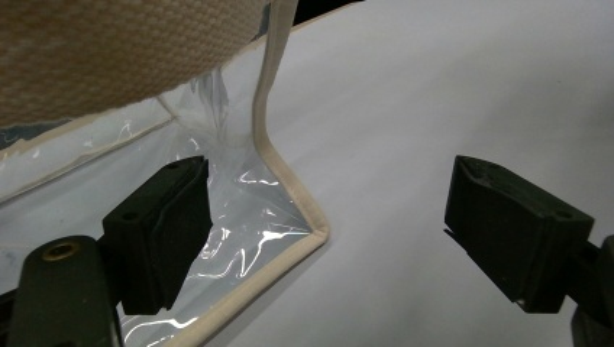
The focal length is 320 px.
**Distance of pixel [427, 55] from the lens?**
37.2 cm

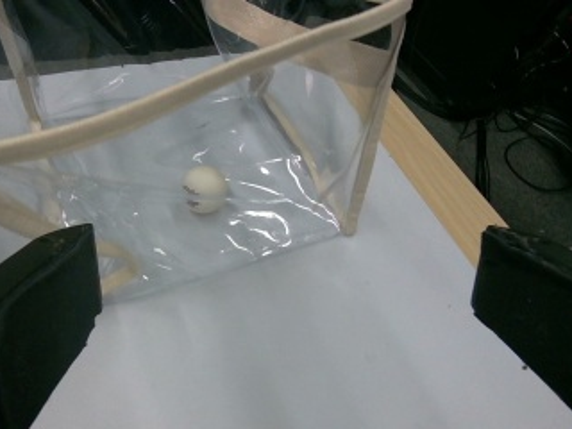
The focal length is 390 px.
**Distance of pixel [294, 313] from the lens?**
30.7 cm

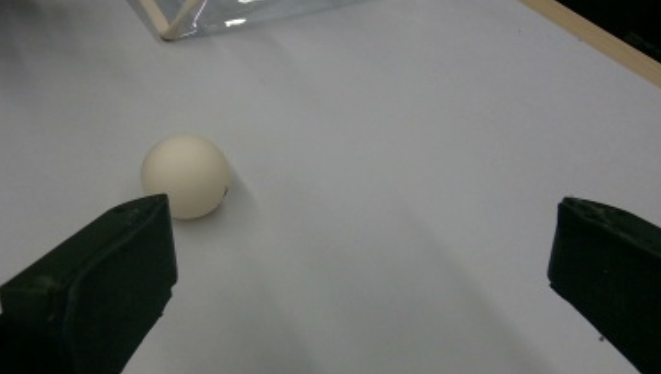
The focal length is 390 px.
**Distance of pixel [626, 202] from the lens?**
23.6 cm

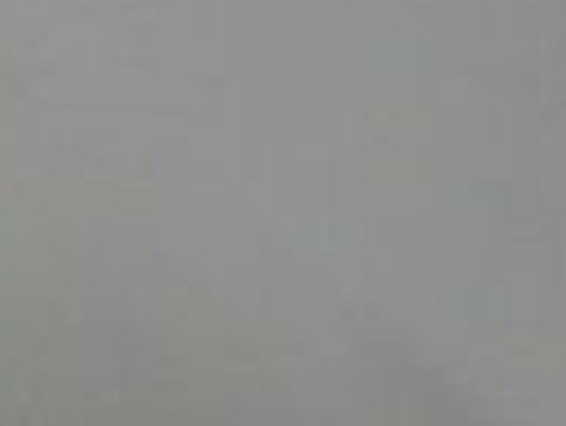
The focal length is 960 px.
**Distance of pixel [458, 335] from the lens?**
20.7 cm

